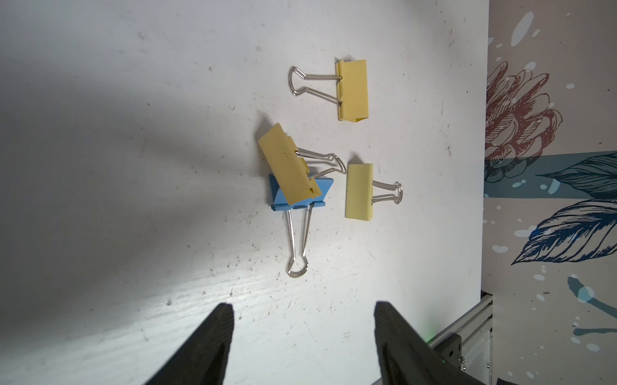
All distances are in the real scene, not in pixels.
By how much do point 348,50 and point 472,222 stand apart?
16.26 inches

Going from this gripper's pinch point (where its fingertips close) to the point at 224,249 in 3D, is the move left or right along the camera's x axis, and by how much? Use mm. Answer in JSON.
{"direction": "left", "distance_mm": 55}

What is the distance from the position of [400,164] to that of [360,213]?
0.107 m

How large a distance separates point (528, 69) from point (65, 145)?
0.761 metres

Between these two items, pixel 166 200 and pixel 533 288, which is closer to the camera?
pixel 166 200

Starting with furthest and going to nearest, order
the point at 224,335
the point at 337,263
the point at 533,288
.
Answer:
the point at 533,288 > the point at 337,263 > the point at 224,335

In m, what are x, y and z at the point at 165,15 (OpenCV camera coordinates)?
(-0.081, -0.095, 0.126)

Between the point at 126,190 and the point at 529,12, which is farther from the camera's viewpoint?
the point at 529,12

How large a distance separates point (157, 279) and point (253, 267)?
0.059 meters

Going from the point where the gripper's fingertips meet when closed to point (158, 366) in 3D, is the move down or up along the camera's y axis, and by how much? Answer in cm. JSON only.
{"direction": "down", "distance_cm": 4.7}

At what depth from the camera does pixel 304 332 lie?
0.617 ft

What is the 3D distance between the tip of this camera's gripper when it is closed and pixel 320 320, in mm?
122

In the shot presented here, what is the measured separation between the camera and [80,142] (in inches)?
4.17

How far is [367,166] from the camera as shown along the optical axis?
208 millimetres

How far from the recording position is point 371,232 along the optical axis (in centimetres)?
24.2

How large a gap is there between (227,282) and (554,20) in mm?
765

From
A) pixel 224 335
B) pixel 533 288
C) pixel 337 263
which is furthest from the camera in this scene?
pixel 533 288

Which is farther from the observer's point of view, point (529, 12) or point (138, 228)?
point (529, 12)

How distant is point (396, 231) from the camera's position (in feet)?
0.891

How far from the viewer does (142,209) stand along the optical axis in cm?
12.1

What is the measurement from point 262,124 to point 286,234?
0.270ft

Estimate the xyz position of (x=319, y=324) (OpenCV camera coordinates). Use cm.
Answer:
(1.3, 11.7, 19.7)

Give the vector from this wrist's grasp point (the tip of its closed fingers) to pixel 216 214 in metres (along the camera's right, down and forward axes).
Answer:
(-0.059, -0.034, 0.049)

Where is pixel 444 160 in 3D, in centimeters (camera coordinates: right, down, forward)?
(22.8, -4.2, 35.4)

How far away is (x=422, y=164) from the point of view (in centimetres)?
31.0

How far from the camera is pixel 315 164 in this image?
0.635 feet

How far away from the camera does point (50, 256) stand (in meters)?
0.100
